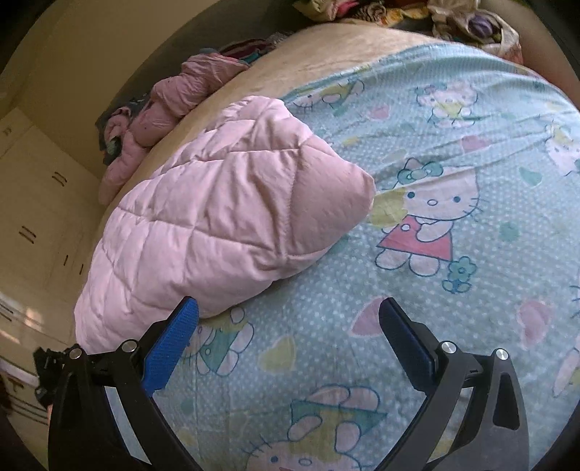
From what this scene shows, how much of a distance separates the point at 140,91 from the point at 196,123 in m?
1.337

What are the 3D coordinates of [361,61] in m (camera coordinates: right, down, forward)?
(0.155, -0.376, 0.343)

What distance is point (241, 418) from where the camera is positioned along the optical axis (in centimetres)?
13.4

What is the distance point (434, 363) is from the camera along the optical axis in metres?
0.056

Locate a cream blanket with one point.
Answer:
(290, 61)

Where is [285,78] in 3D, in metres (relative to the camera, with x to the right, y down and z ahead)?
(-0.009, -0.428, 0.486)

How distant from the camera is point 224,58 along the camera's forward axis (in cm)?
79.6

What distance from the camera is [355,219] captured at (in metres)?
0.134

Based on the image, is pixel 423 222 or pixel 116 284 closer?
pixel 423 222

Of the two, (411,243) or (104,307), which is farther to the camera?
(104,307)

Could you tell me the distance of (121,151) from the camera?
3.554 feet

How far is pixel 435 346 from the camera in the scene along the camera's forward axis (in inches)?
2.47

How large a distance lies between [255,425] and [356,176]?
192mm

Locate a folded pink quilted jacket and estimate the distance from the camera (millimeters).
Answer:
(217,225), 140 millimeters

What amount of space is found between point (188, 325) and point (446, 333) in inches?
5.67

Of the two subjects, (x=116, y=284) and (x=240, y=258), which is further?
(x=116, y=284)

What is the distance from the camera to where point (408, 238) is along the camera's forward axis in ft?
0.471

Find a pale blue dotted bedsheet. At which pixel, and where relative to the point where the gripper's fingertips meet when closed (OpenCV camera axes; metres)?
(416, 308), offset (0.079, 0.007, -0.012)

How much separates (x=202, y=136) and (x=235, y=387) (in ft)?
0.913

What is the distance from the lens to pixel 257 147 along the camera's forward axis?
0.509ft
